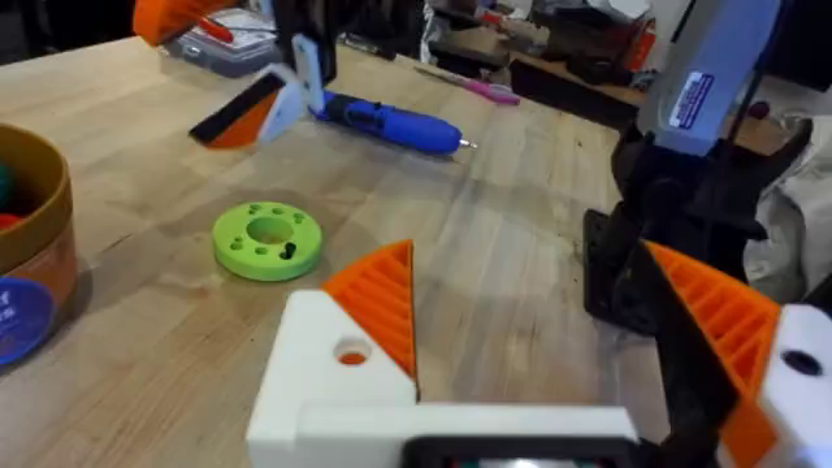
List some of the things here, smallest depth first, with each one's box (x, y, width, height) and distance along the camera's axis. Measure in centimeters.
- green plastic disc: [213, 202, 109, 79]; 41.5 cm
- blue electric screwdriver: [313, 91, 163, 64]; 60.6 cm
- pink pen: [416, 68, 104, 37]; 87.9 cm

